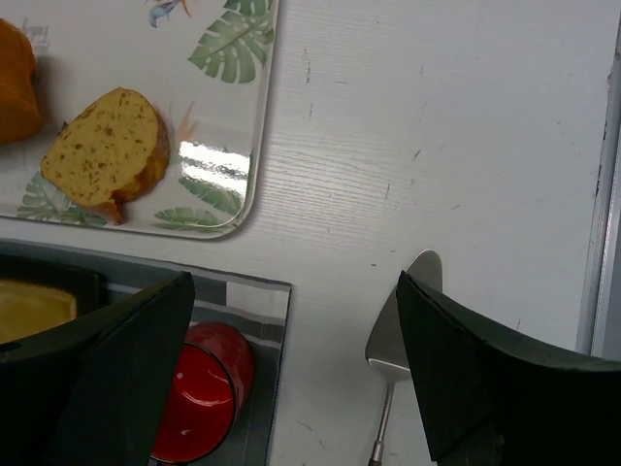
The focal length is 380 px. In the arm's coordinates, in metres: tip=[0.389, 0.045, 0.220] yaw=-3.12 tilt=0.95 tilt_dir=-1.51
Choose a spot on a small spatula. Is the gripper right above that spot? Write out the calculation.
Small spatula: pixel (384, 351)
Going straight down, the gripper lands at: (316, 271)
Gap right in the image ≈ 0.062 m
Gap up in the image ≈ -0.072 m
Image right, in the arm's axes = (cos(yaw), sin(yaw)) = (cos(-3.12), sin(-3.12)) = (-1.000, -0.022)
Image up, in the arm's axes = (-sin(yaw), cos(yaw)) = (0.022, -1.000)
Move = gap right · image right + gap up · image up = 0.062 · (-1.000, -0.022) + (-0.072) · (0.022, -1.000) = (-0.064, 0.071) m
New position = tip + move = (0.389, 0.045) + (-0.064, 0.071) = (0.325, 0.116) m
Distance to move = √((-0.064)² + 0.071²) = 0.096 m
Lined up (within 0.02 m)? 0.096 ≥ 0.02, so no
